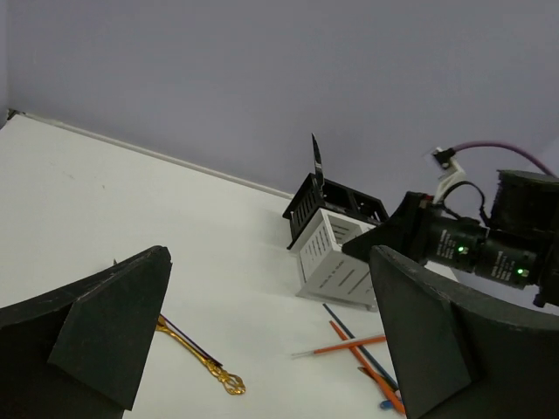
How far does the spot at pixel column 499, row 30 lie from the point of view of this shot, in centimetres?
68.9

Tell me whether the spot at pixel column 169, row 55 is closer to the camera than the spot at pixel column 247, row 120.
Yep.

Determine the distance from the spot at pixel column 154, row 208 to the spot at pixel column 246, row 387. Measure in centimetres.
34.4

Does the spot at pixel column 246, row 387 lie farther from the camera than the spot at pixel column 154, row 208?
Nope.

